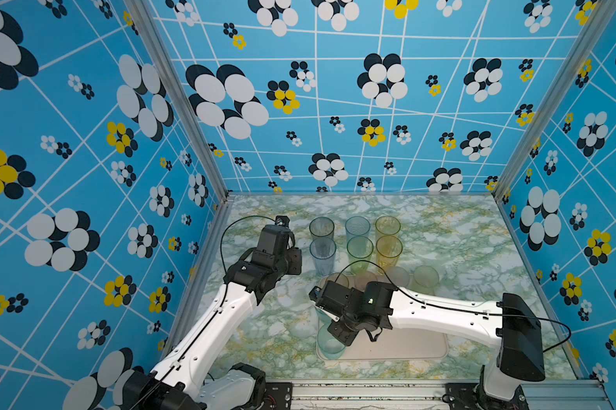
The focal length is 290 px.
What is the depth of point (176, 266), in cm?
93.7
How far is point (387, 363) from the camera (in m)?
0.809
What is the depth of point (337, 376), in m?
0.789
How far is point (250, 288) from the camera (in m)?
0.522
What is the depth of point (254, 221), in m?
1.138
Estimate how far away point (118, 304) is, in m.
0.711
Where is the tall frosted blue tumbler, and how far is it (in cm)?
(354, 226), 100.2 cm
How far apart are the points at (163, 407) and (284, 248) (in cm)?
32.6
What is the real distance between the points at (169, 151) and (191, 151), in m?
0.122
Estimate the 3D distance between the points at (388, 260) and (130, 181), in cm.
73.8
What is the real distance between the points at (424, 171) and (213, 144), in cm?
83.8
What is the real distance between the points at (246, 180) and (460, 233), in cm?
89.8
